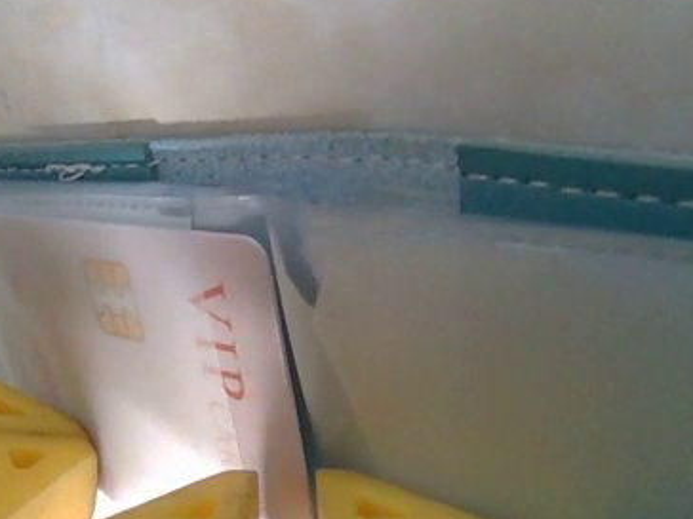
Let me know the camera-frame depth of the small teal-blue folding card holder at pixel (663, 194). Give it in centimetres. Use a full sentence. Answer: The camera sees the small teal-blue folding card holder at pixel (663, 194) at a depth of 6.7cm.
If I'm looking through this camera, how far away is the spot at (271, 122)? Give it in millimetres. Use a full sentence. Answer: Looking through the camera, the spot at (271, 122) is about 84mm away.
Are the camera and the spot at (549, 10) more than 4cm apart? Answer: Yes.
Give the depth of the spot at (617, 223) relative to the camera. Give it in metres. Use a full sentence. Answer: Along the camera's viewing axis, the spot at (617, 223) is 0.069m out.
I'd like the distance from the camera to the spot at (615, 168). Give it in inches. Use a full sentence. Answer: Along the camera's viewing axis, the spot at (615, 168) is 2.7in out.
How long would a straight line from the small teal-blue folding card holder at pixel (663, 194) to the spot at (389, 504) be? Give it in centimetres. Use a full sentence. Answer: In the real scene, the small teal-blue folding card holder at pixel (663, 194) and the spot at (389, 504) are separated by 4.2cm, point to point.
